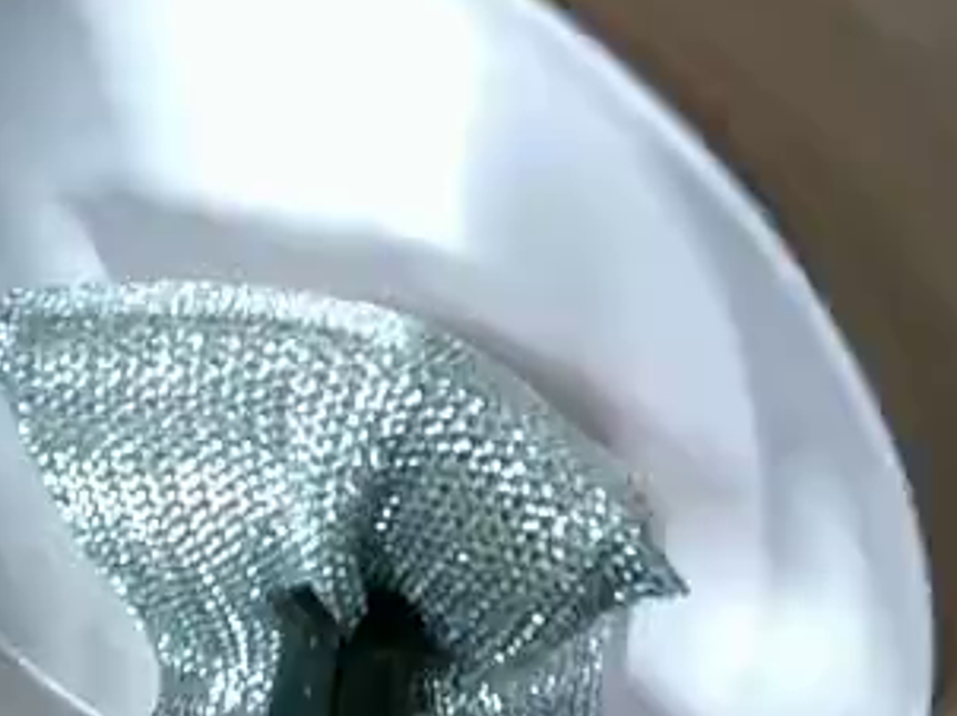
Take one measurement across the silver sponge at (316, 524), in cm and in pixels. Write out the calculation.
Actual span ≈ 7.9 cm
Edges: (49, 491), (672, 568)
Span in the image = √((672 − 49)² + (568 − 491)²) = 628 px
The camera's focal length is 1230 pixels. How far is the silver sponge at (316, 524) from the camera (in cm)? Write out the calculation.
Depth = focal length × actual span ÷ span in the image = 1230 × 7.9 ÷ 628 = 15.5 cm
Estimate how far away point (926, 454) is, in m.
0.132
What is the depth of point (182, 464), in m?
0.151
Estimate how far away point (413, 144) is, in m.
0.136
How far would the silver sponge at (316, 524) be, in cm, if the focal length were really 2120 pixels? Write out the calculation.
Depth = focal length × actual span ÷ span in the image = 2120 × 7.9 ÷ 628 = 26.7 cm
